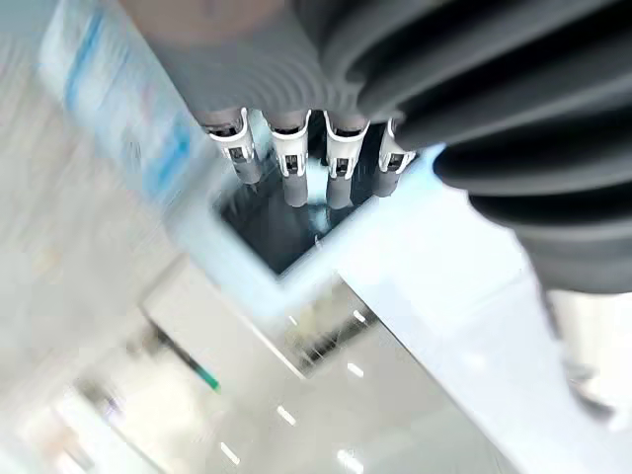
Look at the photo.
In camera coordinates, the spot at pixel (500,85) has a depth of 69 millimetres.
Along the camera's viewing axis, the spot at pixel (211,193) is 291 millimetres out.
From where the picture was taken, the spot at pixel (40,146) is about 936 millimetres away.
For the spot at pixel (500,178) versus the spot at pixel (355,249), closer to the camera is the spot at pixel (500,178).
